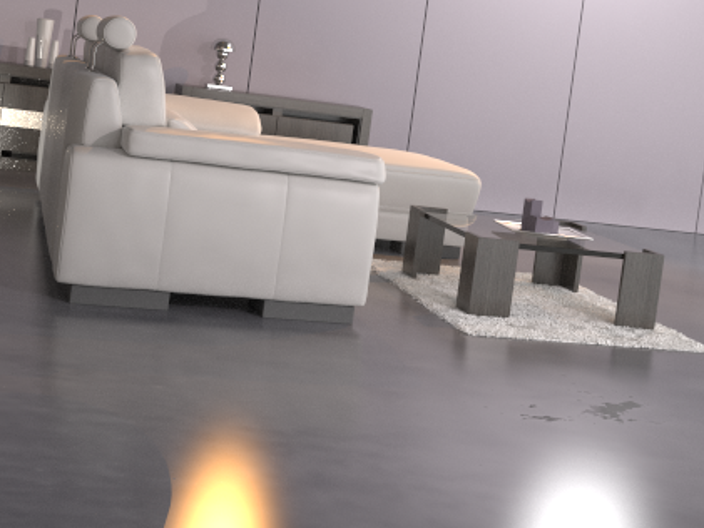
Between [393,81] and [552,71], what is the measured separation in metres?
1.02

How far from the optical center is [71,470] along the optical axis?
2.85 metres

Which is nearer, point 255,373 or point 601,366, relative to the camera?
point 255,373

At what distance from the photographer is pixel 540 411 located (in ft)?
12.3

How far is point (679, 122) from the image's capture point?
934cm

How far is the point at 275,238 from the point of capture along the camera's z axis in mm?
4556

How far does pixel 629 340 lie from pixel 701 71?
15.8 ft

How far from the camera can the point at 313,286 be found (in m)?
4.61

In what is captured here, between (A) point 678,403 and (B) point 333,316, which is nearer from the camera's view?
(A) point 678,403

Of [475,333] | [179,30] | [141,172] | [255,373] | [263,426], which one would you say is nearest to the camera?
[263,426]

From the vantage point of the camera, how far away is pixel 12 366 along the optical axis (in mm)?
3618

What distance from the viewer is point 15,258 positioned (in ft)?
17.1

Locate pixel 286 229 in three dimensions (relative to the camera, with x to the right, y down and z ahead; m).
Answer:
(-0.19, -0.11, 4.56)

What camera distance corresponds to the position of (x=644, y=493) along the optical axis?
3.10 metres

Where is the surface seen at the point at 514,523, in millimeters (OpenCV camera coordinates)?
(305, 485, 2799)

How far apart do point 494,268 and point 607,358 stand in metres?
0.60

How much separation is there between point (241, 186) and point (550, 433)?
55.7 inches

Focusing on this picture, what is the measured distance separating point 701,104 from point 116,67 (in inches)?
216

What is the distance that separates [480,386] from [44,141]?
314 centimetres

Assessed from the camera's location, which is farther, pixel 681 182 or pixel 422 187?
pixel 681 182

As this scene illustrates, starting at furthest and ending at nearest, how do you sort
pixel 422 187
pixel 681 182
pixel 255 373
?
pixel 681 182 > pixel 422 187 > pixel 255 373

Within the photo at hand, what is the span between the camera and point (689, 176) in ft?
30.9

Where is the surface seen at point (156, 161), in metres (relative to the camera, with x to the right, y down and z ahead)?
(-0.57, -0.31, 4.48)
